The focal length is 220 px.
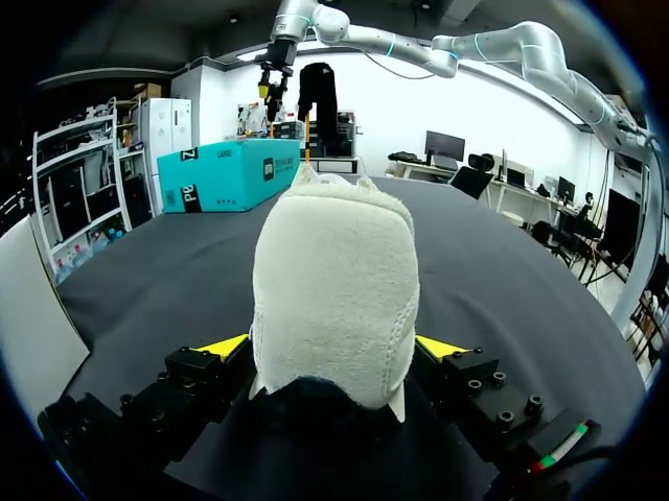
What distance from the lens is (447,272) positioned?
0.240 m

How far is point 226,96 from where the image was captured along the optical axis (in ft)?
9.043

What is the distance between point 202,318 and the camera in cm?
16.6

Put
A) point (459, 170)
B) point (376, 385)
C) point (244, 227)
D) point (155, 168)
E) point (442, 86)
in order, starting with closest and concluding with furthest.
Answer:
1. point (376, 385)
2. point (244, 227)
3. point (459, 170)
4. point (155, 168)
5. point (442, 86)

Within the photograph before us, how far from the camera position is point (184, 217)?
1.396ft

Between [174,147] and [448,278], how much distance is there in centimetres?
347.2

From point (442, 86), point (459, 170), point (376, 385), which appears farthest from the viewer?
point (442, 86)

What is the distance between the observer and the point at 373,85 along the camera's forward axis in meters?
2.422

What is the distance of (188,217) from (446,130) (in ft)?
11.135

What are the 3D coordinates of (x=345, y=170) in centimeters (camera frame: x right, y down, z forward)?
(19.1, -128.1, 314.0)

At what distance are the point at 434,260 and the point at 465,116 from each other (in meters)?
3.489

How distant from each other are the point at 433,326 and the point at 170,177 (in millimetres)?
604

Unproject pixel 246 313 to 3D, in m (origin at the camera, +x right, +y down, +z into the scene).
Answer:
(-0.076, 0.051, 0.178)

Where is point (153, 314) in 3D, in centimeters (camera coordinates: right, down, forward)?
(-17.8, 5.8, 15.9)

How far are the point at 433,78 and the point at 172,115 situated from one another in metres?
3.757

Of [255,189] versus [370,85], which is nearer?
[255,189]

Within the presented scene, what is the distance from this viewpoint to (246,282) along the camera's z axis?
0.721 feet

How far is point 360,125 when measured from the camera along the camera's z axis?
2748 mm

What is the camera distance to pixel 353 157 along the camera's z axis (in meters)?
2.641

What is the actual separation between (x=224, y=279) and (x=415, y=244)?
26.0 cm

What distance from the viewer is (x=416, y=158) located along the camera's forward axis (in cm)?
257.5

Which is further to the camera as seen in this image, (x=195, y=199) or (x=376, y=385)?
(x=195, y=199)
